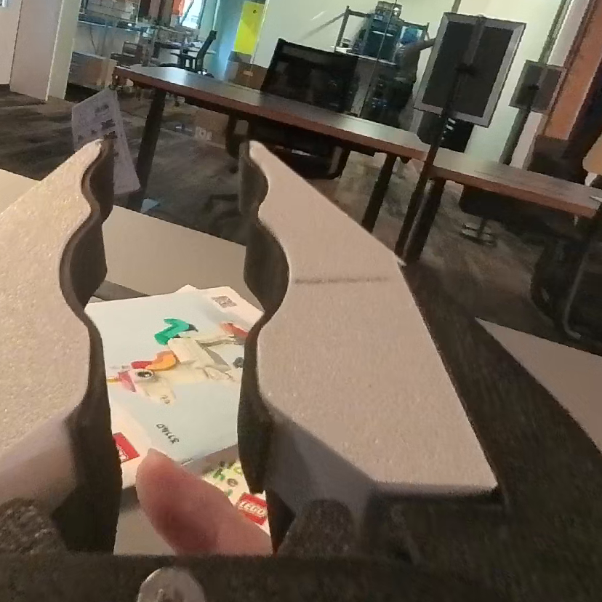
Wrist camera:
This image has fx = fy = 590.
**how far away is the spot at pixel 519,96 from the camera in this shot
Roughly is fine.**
approximately 437 centimetres

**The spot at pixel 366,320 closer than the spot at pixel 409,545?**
no

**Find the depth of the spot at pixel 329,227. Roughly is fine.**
approximately 11 centimetres

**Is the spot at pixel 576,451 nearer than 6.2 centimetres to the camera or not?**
no

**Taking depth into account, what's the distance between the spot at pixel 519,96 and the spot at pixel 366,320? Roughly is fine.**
approximately 477 centimetres

